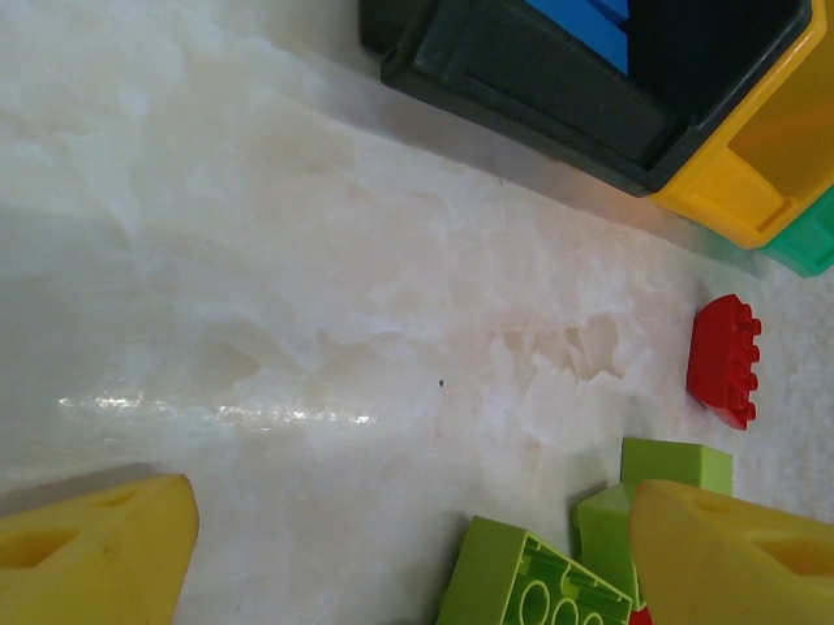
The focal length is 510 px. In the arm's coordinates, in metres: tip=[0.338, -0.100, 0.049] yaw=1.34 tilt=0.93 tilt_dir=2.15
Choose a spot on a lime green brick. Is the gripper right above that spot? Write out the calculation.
Lime green brick: pixel (684, 462)
Spot straight below the gripper: (310, 481)
Gap right in the picture ≈ 0.146 m
Gap up in the picture ≈ -0.005 m (measured parallel to the ground, though from here the point appears above the landing spot)
Picture right, in the arm's axes = (cos(yaw), sin(yaw)) = (cos(1.34), sin(1.34)) = (0.229, 0.973)
Picture up, in the arm's axes = (-sin(yaw), cos(yaw)) = (-0.973, 0.229)
Move = gap right × picture right + gap up × picture up = 0.146 × (0.229, 0.973) + (-0.005) × (-0.973, 0.229) = (0.038, 0.141) m
New position = tip + move = (0.338, -0.100) + (0.038, 0.141) = (0.376, 0.041) m
Distance to move = √(0.038² + 0.141²) = 0.146 m
Lined up (within 0.02 m)? 0.146 ≥ 0.02, so no
